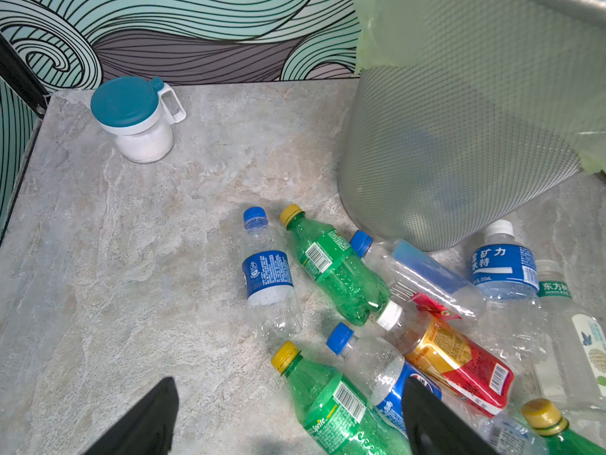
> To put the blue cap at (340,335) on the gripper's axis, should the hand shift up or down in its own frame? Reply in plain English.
To aim directly at the blue cap at (340,335), the end effector must shift, in its own frame, down.
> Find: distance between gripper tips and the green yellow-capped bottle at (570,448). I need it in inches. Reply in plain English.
Right now, the green yellow-capped bottle at (570,448) is 13.7 inches from the gripper tips.
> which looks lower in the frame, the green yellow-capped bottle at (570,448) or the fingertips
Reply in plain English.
In the frame, the green yellow-capped bottle at (570,448) appears lower than the fingertips.
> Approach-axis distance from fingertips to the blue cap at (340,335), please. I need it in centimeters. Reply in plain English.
Along the tool axis, the blue cap at (340,335) sits beyond the tool tip by 15.1 centimeters.
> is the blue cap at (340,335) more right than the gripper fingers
yes
